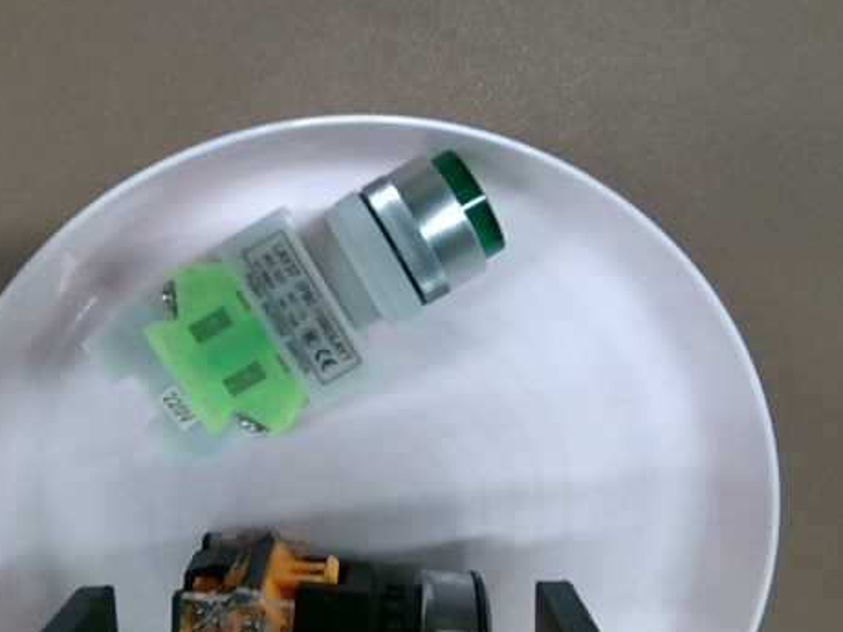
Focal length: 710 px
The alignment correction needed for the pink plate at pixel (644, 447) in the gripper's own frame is 0.076 metres right and 0.033 metres up.
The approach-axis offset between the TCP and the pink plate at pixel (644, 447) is 0.008 metres.
